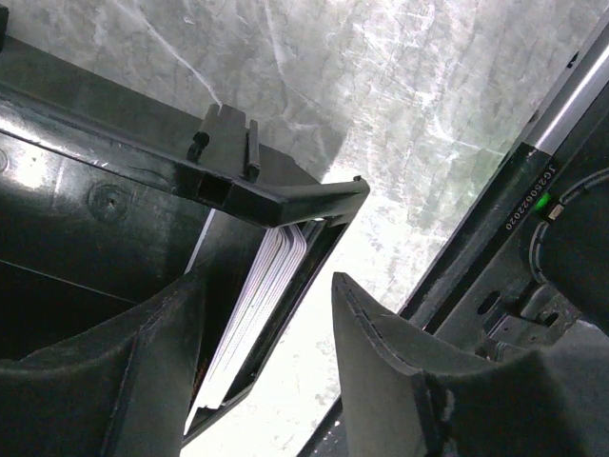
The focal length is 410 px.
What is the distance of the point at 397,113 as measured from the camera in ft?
0.572

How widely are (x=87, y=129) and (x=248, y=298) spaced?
0.068 metres

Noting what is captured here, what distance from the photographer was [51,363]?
0.064 meters

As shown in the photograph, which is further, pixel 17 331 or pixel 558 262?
pixel 558 262

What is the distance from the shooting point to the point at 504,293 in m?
0.217

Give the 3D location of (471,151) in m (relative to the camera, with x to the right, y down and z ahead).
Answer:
(0.074, -0.034, 0.186)

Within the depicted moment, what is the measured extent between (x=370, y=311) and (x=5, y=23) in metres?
0.161

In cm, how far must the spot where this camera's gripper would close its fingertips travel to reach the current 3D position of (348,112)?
7.7

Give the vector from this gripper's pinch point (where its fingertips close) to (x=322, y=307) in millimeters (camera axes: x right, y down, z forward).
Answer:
(22, 24, 70)

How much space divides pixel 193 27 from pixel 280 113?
0.046 meters

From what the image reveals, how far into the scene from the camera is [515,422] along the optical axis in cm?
3.7

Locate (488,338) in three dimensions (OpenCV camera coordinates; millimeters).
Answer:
(101, 60, 231)

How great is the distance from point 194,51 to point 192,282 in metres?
0.089

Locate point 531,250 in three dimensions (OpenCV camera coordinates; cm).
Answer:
(10.5, 1.0, 19.6)

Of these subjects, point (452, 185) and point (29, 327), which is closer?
point (29, 327)

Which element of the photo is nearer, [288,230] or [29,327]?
[288,230]

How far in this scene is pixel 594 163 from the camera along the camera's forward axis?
0.599ft

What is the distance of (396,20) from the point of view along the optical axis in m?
0.158

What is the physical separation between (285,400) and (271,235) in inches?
6.33

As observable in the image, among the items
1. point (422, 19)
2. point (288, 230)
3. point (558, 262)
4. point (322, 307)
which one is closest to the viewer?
point (288, 230)

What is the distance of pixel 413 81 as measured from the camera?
16.9 centimetres

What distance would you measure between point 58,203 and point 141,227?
3.6cm

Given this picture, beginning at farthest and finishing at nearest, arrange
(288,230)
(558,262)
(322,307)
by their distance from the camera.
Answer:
1. (322,307)
2. (558,262)
3. (288,230)

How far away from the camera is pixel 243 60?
15.8 centimetres

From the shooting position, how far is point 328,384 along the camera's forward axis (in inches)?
9.70

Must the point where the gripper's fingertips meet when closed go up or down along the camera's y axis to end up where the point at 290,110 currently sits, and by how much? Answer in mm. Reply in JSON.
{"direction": "up", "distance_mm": 66}

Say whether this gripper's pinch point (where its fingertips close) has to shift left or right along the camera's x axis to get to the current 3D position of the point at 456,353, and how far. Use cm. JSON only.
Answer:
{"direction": "right", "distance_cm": 4.0}
